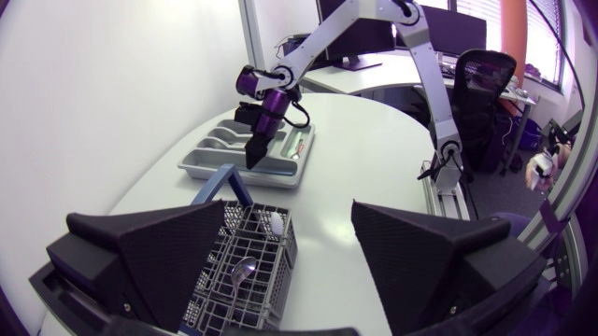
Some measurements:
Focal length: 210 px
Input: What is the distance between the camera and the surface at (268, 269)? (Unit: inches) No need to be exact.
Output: The camera is 10 inches from the surface at (268, 269).
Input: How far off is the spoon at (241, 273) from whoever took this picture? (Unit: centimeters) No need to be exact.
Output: About 20 centimeters from the camera.
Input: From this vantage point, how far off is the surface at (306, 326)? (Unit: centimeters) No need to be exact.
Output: The camera is 25 centimeters from the surface at (306, 326).
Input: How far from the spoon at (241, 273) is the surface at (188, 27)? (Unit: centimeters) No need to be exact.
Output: 99 centimeters or so.
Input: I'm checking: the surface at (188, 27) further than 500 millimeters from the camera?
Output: Yes
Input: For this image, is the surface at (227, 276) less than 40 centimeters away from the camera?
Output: Yes
